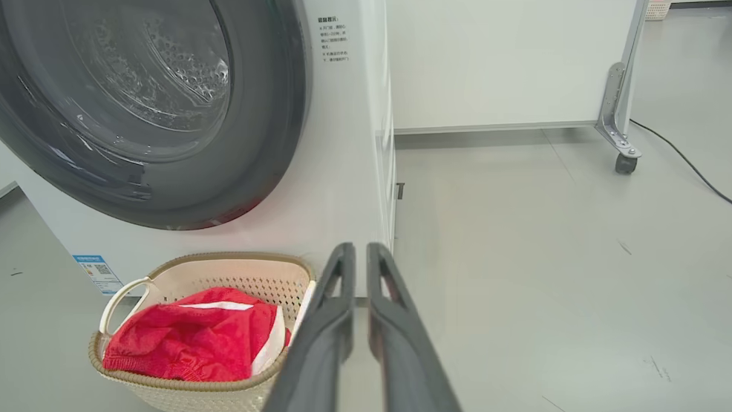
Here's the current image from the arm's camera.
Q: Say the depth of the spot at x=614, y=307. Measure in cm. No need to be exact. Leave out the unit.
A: 60
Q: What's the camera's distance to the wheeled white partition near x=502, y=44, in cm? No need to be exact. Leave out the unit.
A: 93
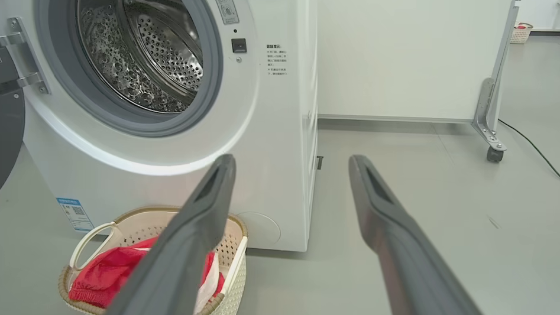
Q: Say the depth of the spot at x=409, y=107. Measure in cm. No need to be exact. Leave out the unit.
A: 103
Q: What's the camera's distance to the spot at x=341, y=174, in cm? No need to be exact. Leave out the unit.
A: 90
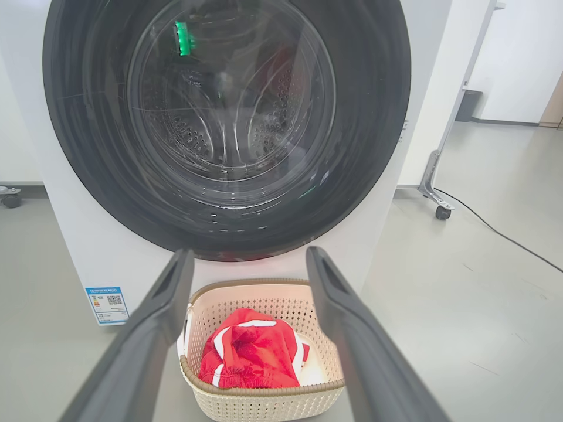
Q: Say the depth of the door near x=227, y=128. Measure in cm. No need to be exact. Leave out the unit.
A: 44
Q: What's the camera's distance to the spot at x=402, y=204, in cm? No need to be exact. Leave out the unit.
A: 125
